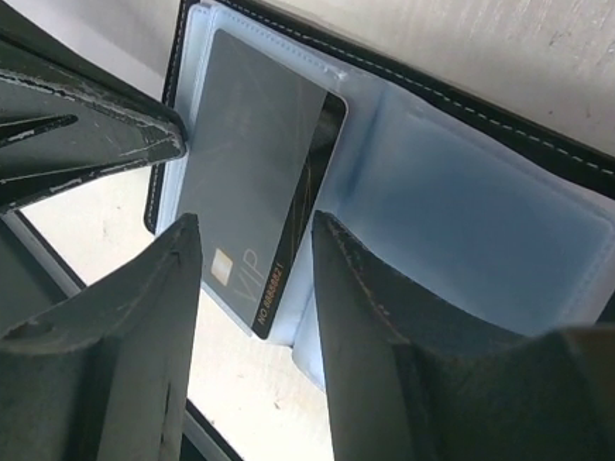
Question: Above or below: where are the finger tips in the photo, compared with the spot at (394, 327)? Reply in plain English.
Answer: In the photo, the finger tips are above the spot at (394, 327).

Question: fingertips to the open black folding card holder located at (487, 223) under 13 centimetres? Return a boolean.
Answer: true

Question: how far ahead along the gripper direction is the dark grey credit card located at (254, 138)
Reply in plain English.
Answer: The forward offset of the dark grey credit card located at (254, 138) from the gripper's fingertips along the gripper's pointing direction is 3.2 centimetres.

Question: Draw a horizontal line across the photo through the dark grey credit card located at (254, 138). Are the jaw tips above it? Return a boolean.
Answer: False.

